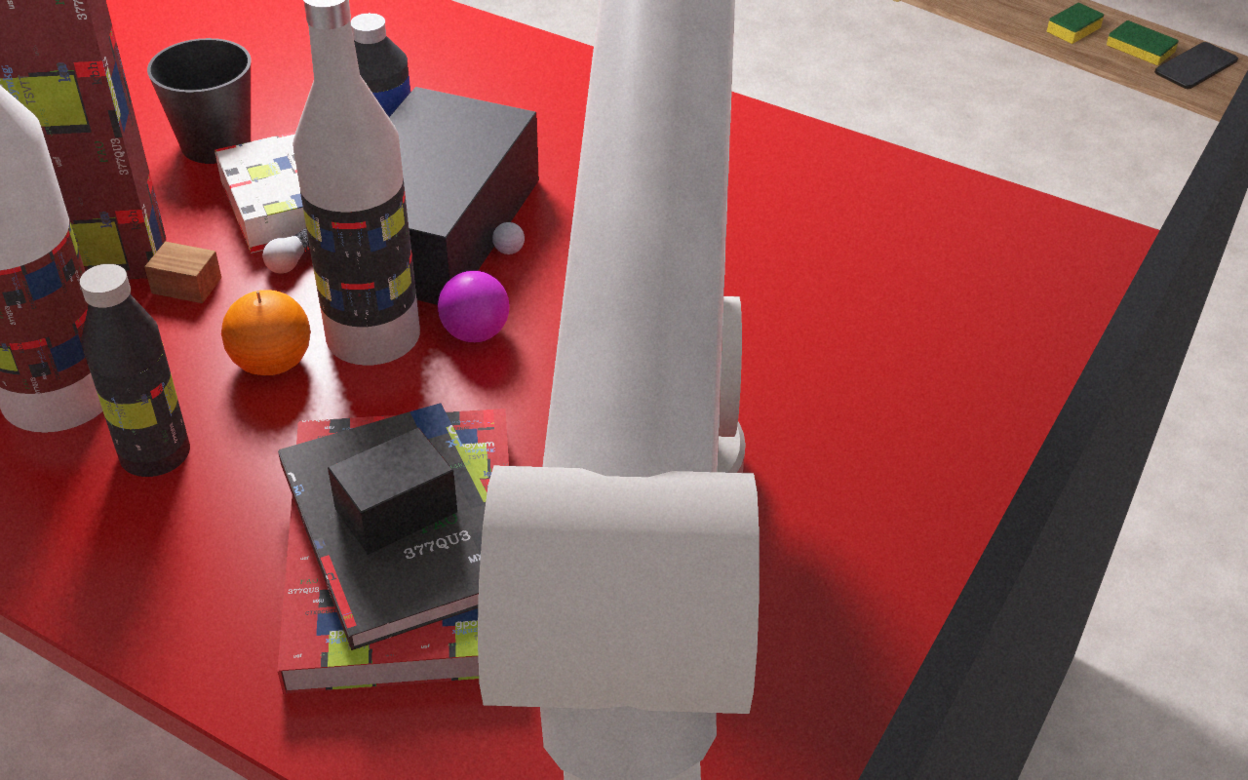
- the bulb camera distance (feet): 4.0
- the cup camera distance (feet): 4.3
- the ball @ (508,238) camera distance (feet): 4.1
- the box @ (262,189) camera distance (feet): 4.2
